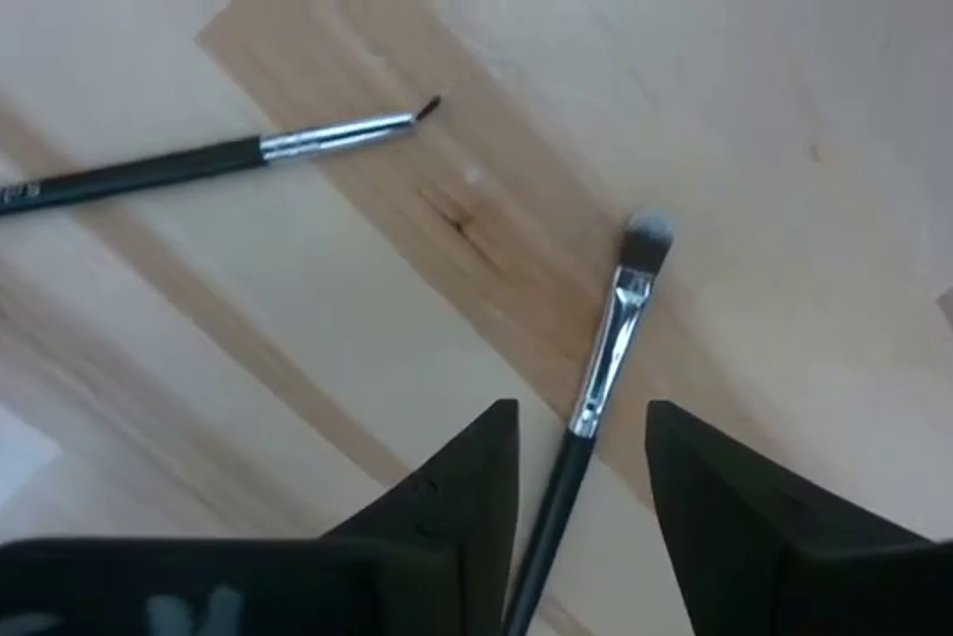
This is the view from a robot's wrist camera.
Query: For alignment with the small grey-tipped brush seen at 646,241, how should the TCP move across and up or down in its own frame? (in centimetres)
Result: Shift 1.4 centimetres to the right and 2.9 centimetres up.
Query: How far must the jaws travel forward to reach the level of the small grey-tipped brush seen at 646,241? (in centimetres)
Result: 2.5 centimetres.
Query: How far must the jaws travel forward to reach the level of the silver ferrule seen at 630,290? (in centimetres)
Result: 2.4 centimetres.
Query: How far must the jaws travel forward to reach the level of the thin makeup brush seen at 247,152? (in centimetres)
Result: 1.6 centimetres.
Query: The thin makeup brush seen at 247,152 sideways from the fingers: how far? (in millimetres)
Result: 64 millimetres to the left, roughly.
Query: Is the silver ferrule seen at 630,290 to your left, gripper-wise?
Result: No.
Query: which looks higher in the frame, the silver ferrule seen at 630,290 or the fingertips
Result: In the frame, the silver ferrule seen at 630,290 appears higher than the fingertips.
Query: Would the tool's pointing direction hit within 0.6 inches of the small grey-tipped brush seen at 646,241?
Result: No.
